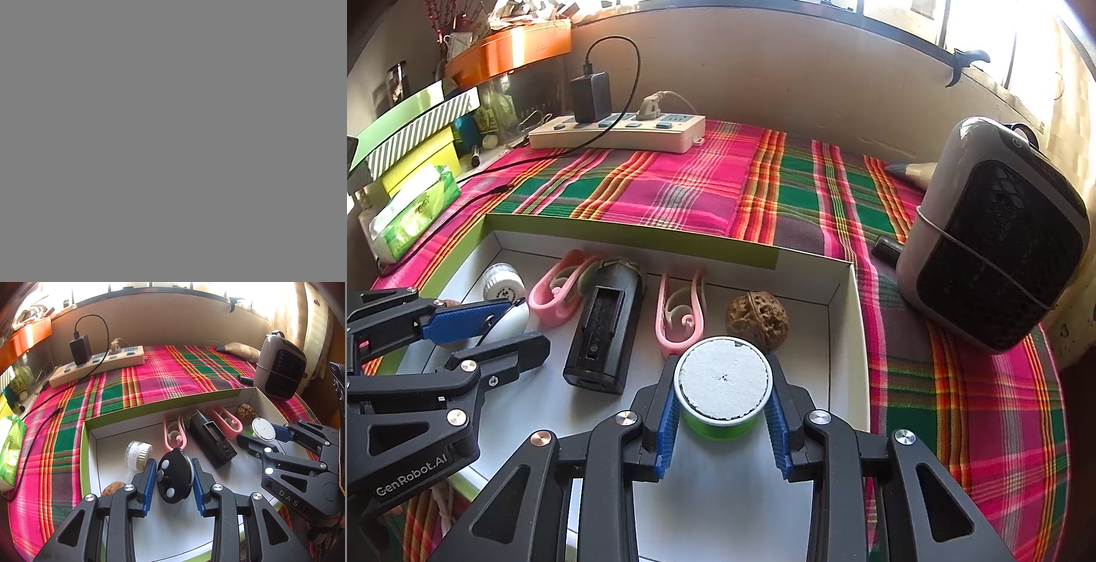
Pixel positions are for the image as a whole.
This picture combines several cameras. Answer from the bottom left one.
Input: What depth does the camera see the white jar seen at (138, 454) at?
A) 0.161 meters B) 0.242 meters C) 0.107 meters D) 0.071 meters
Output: C)
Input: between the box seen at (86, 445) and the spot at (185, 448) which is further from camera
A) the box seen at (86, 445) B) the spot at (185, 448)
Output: B)
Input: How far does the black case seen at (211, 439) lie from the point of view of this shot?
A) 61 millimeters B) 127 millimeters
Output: B)
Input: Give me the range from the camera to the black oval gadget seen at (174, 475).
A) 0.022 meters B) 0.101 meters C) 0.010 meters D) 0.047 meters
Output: B)
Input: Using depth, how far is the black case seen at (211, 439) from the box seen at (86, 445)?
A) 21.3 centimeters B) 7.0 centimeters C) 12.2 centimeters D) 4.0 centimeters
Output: C)
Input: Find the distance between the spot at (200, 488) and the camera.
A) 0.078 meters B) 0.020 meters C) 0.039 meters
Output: A)
